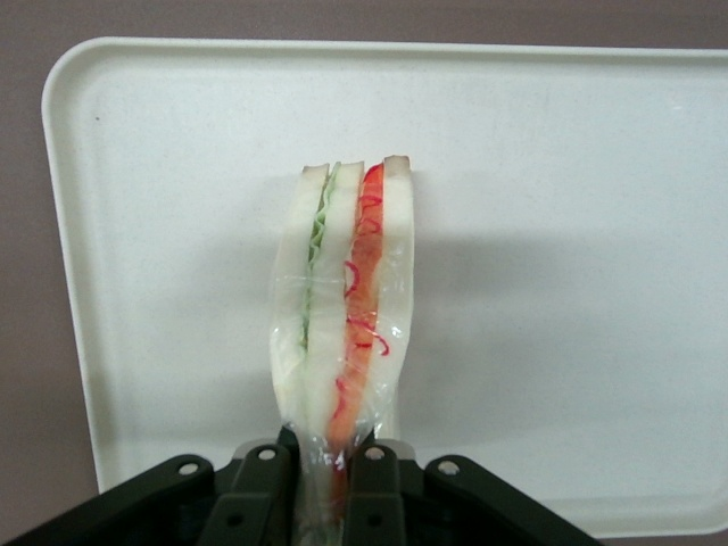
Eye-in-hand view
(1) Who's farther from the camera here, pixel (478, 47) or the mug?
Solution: not visible
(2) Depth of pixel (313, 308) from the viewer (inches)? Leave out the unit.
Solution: 5.6
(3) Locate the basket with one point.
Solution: no basket visible
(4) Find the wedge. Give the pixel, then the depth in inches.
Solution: (341, 330), 5.4 inches
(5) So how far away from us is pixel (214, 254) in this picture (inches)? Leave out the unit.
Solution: 8.7
